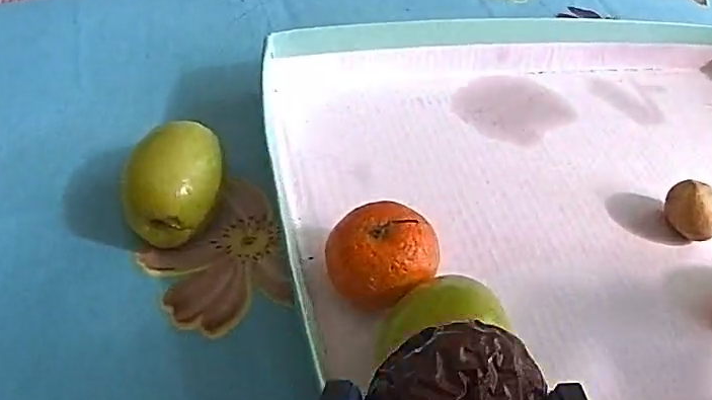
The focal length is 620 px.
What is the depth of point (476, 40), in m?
0.29
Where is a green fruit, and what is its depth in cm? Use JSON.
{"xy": [173, 171], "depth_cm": 19.9}
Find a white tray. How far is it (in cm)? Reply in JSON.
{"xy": [539, 139], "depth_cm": 27.7}
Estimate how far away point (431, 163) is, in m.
0.26
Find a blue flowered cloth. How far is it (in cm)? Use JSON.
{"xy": [67, 386], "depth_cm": 16.9}
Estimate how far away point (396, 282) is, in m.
0.19
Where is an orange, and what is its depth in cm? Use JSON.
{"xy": [382, 248], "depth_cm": 18.9}
